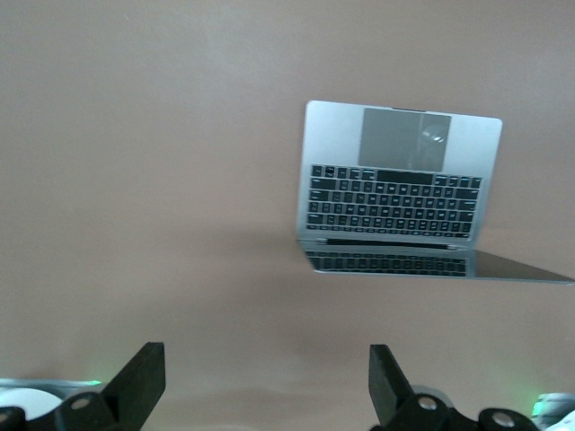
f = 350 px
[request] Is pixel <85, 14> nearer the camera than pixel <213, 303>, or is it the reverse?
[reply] pixel <85, 14>
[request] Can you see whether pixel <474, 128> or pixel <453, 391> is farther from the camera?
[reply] pixel <453, 391>
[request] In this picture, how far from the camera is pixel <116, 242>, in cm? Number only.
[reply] 53.3
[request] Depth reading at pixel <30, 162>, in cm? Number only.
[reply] 49.6
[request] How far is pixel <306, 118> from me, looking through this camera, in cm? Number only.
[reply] 50.6
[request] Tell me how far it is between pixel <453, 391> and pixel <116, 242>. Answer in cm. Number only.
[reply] 65.2
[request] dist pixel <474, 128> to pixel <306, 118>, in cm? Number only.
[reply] 25.9
